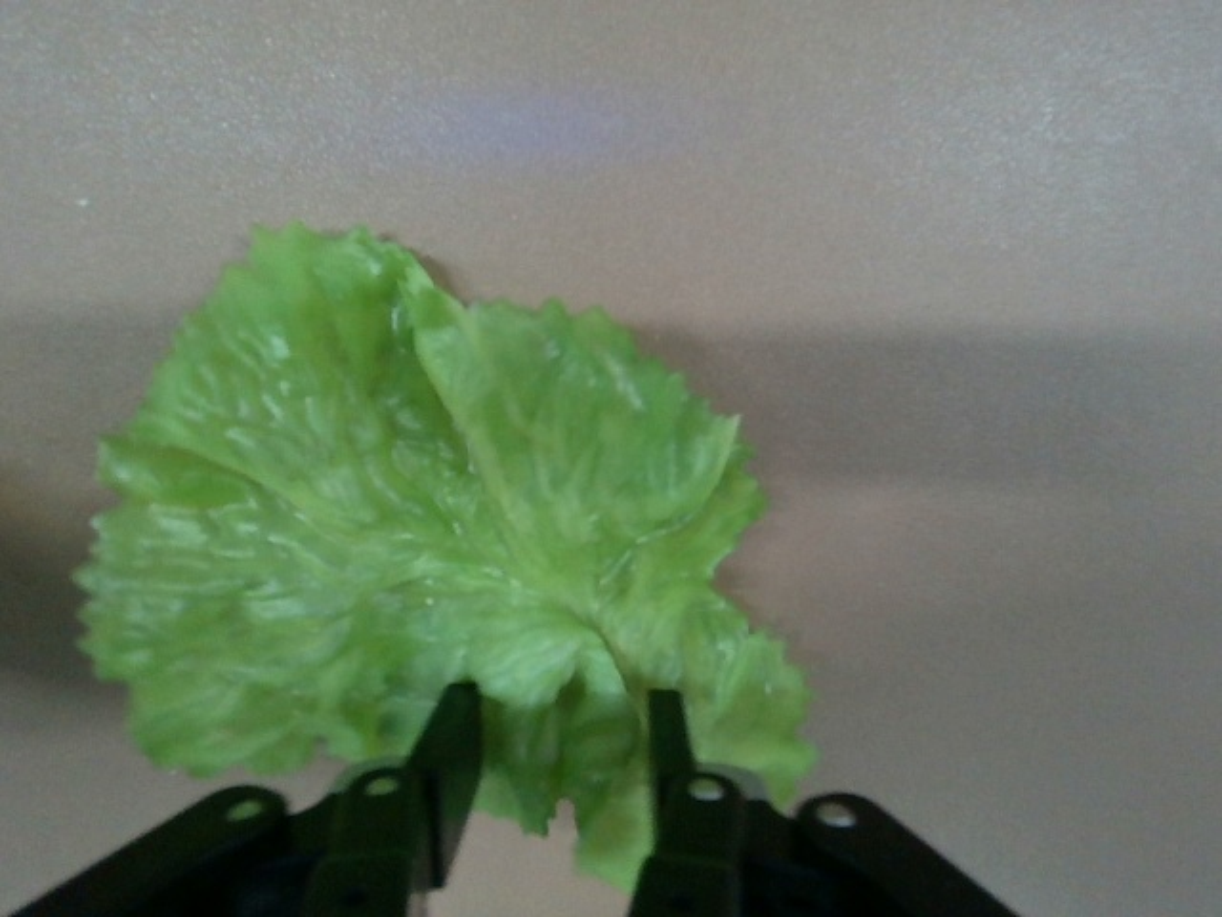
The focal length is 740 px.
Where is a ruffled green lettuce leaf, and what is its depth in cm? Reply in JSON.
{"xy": [438, 554], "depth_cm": 13.7}
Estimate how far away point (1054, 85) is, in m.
0.133
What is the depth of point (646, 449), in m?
0.136
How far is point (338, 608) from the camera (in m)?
0.138
